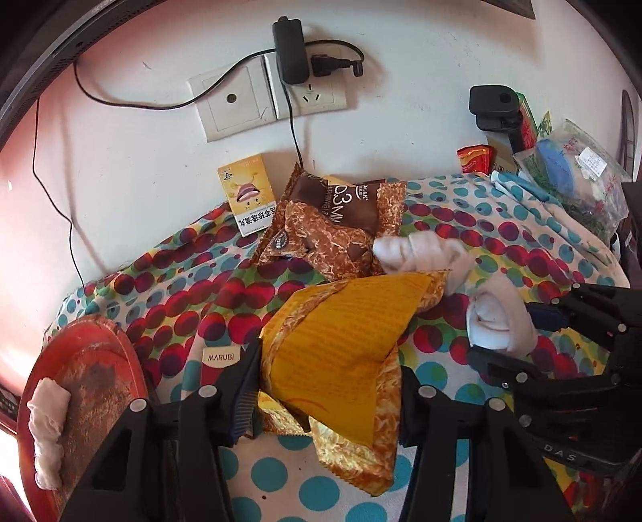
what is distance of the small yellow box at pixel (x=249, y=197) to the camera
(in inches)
9.9 inches
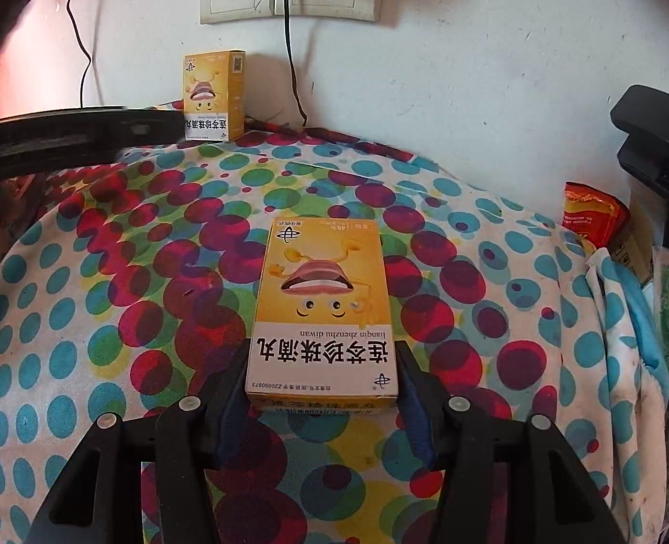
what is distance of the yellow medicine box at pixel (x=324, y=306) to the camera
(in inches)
4.2 inches
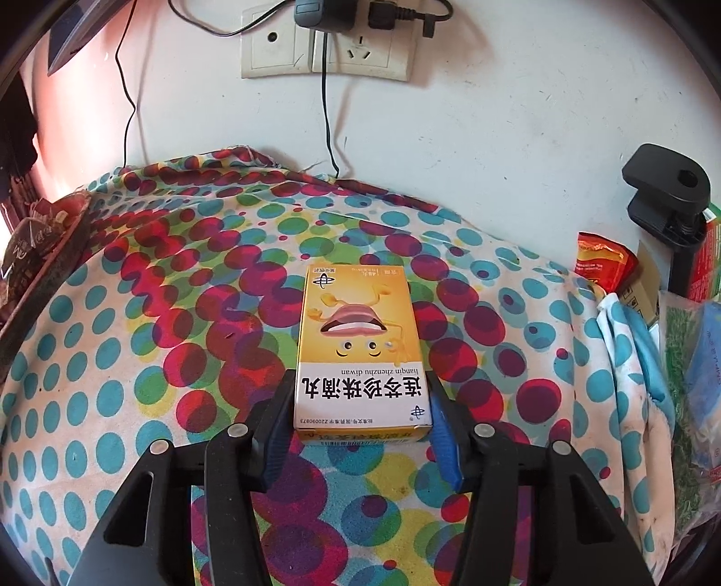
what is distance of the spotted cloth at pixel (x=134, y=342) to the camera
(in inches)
5.1 inches
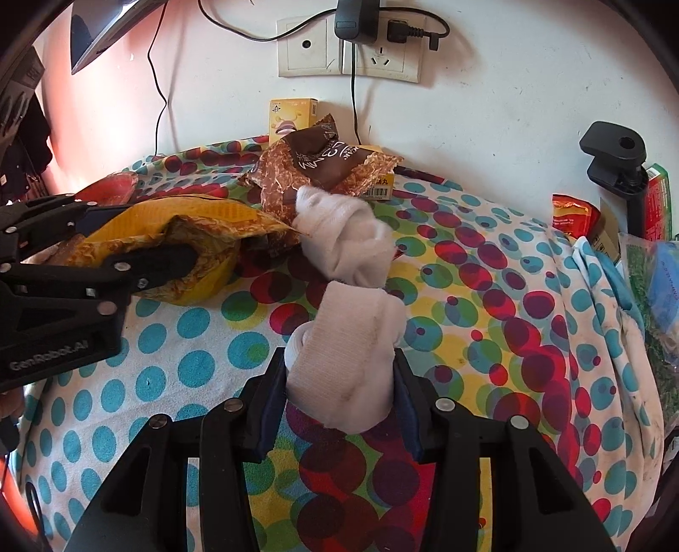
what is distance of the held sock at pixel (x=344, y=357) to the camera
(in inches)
3.6 inches
